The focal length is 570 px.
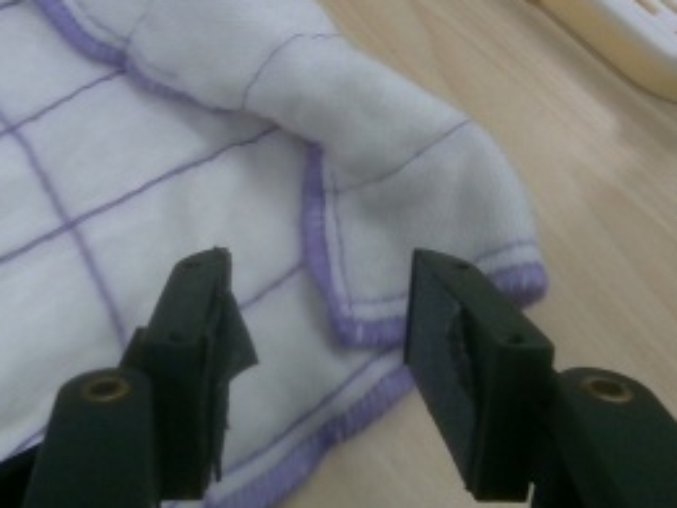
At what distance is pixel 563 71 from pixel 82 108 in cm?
16.8

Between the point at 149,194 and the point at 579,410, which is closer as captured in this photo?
the point at 579,410

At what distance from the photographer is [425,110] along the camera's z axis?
142mm

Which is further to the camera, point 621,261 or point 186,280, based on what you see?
point 621,261

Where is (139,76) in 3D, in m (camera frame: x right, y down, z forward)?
(-0.061, -0.055, 0.168)

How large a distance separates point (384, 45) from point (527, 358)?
155mm

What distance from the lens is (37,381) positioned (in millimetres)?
130

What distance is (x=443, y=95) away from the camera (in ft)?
0.65

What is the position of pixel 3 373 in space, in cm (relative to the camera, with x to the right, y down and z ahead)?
(-8.2, 2.9, 12.9)

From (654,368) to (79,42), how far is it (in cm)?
19.6

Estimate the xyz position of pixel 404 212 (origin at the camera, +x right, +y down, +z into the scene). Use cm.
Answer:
(1.6, -1.0, 14.3)

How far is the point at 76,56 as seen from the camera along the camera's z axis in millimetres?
172

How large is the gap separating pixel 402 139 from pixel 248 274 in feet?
0.18

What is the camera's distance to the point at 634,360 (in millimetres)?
170

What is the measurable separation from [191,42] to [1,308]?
0.09m

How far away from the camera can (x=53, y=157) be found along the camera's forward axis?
15.6 centimetres

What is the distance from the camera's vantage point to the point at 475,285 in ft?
0.30

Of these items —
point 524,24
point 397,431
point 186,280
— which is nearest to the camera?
point 186,280

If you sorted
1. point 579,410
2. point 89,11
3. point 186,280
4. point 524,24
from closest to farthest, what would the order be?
point 579,410 < point 186,280 < point 89,11 < point 524,24

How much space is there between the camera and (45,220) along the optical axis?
0.15 m

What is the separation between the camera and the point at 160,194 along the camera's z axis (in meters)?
0.16

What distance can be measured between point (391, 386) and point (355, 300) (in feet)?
0.08

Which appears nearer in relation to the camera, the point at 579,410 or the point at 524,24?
the point at 579,410
